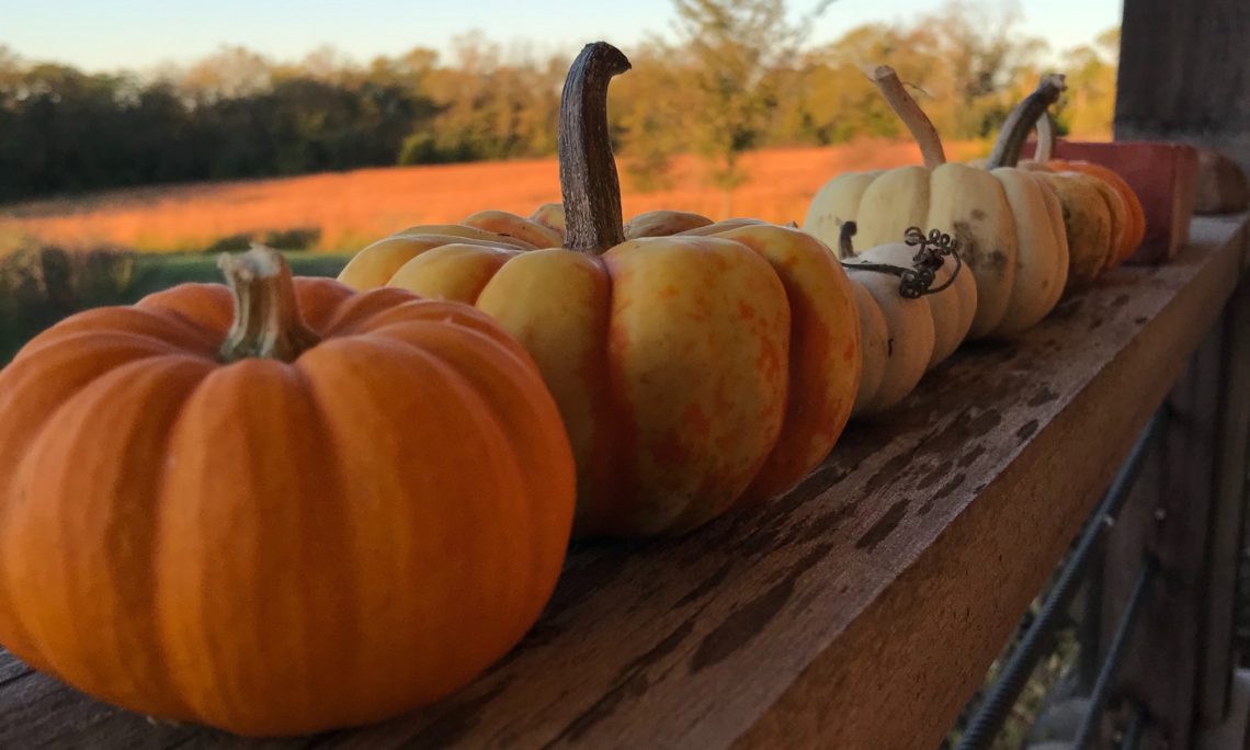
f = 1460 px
Tell me the actual length of the brown woody stem @ (590, 151).
a. 0.043 m b. 0.080 m
a. 0.043 m
gripper aperture needed for the brown woody stem @ (590, 151)?
0.010 m
What is the depth value of the brown woody stem @ (590, 151)?
a. 0.301 m b. 0.491 m
a. 0.301 m
What is the true length of the tendril, not its size in pixels?
a. 0.020 m b. 0.059 m c. 0.011 m d. 0.034 m
d. 0.034 m
how long the green stem @ (264, 308) is?
0.018 m
between the pale yellow pumpkin @ (963, 212) and the orange pumpkin @ (662, 336) which is further from camera
a. the orange pumpkin b. the pale yellow pumpkin
b. the pale yellow pumpkin
